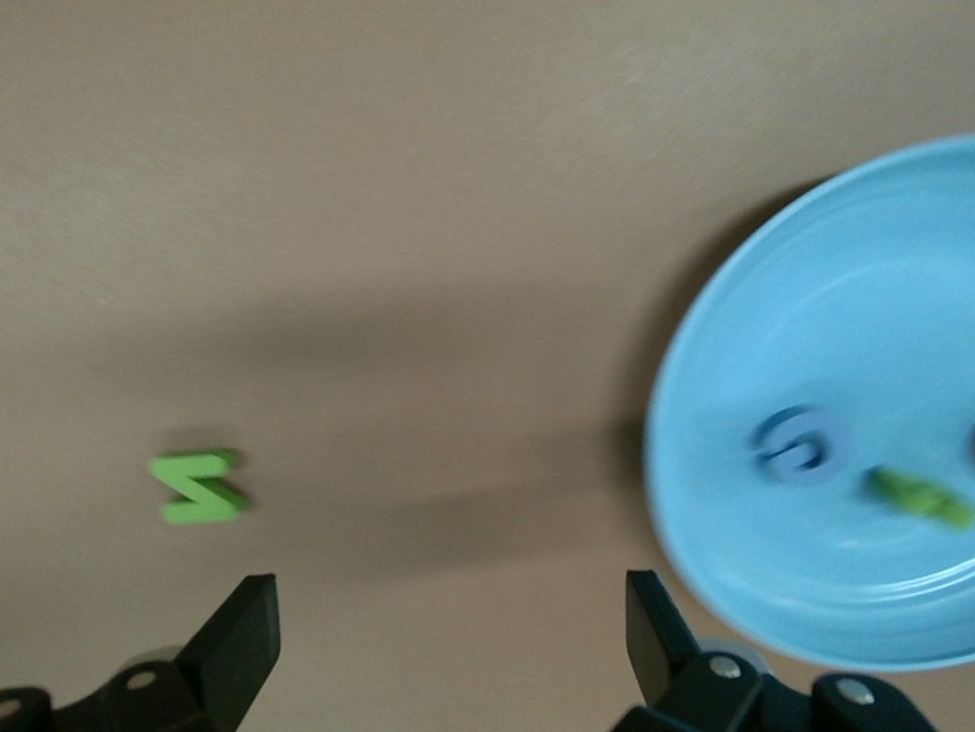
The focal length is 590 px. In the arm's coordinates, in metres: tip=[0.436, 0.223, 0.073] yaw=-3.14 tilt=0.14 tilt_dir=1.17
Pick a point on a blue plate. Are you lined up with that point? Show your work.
Blue plate: at (841, 311)
Going straight down, the gripper lands at: (473, 465)
Error right in the picture ≈ 0.138 m
Error up in the picture ≈ 0.065 m
Picture right, in the arm's axes = (cos(yaw), sin(yaw)) = (cos(-3.14), sin(-3.14)) = (-1.000, -0.002)
Picture up, in the arm's axes = (-sin(yaw), cos(yaw)) = (0.002, -1.000)
Move = error right × picture right + error up × picture up = 0.138 × (-1.000, -0.002) + 0.065 × (0.002, -1.000) = (-0.138, -0.065) m
Goal = tip + move = (0.436, 0.223) + (-0.138, -0.065) = (0.298, 0.158) m
Distance to move = √((-0.138)² + (-0.065)²) = 0.153 m
Lined up (within 0.02 m)? 0.153 ≥ 0.02, so no
